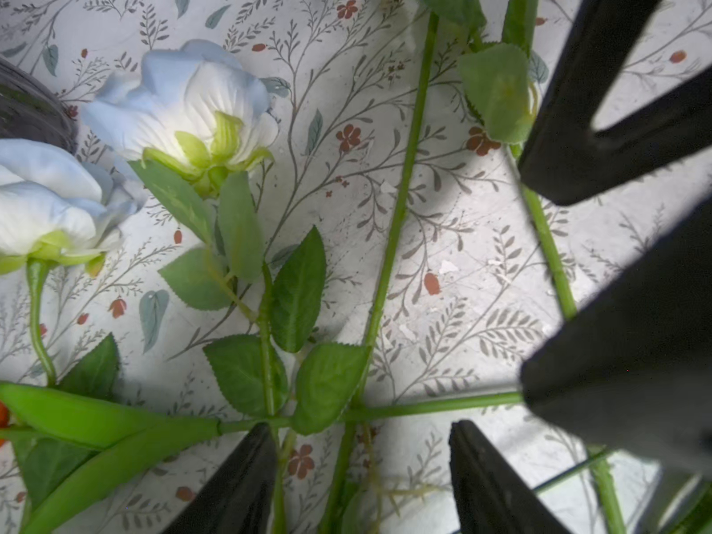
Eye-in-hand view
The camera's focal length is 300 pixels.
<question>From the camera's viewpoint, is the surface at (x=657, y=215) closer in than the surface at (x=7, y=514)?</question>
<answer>Yes</answer>
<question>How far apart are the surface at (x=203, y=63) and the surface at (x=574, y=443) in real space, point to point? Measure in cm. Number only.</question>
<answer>23</answer>
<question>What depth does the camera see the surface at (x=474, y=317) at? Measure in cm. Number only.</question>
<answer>14</answer>
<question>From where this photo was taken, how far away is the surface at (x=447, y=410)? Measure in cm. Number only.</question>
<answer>13</answer>
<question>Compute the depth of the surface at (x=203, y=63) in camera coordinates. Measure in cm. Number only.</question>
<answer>15</answer>
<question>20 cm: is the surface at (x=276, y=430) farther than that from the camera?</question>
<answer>No</answer>
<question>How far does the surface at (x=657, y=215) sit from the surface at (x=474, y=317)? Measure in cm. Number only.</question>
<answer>10</answer>
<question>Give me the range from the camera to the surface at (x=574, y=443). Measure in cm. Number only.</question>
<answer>12</answer>
